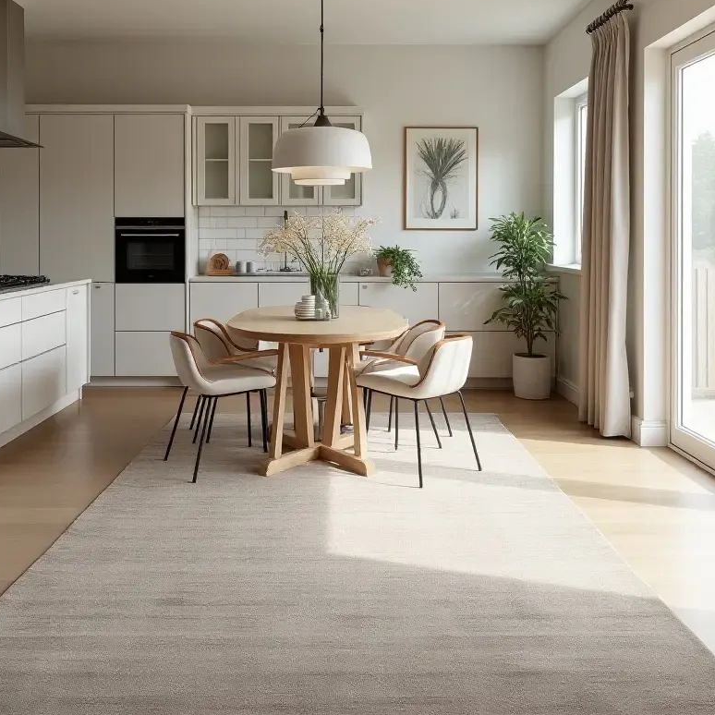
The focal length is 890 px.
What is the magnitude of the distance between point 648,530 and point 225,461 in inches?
83.8

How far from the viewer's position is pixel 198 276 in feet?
23.1

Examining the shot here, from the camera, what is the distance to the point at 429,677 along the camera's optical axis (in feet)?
7.74

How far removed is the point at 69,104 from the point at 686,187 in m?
4.67

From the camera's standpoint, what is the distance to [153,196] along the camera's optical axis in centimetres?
684

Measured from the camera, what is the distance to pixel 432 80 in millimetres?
7355

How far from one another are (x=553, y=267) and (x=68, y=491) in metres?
4.22

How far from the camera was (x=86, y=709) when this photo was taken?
2.17m

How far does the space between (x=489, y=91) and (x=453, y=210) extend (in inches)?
40.6

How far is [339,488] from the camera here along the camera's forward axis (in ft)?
13.7

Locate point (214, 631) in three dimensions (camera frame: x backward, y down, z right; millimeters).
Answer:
(-2619, 799, -418)

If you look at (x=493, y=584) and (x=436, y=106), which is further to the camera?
(x=436, y=106)

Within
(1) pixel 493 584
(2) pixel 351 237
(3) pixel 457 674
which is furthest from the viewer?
(2) pixel 351 237

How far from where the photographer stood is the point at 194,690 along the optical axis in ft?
7.44

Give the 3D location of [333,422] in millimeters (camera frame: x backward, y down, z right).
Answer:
(-4676, 340, -125)

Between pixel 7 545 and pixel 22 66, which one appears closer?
pixel 7 545

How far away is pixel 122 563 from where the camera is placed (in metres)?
3.17

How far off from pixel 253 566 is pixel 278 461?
1.29 m

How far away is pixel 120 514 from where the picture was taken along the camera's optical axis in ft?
12.3

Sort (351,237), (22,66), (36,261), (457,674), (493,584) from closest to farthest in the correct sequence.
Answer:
(457,674), (493,584), (351,237), (22,66), (36,261)

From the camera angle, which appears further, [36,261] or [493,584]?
[36,261]

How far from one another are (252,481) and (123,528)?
2.78 feet

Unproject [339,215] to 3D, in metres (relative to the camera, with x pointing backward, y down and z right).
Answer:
(-4.62, -0.74, -0.09)
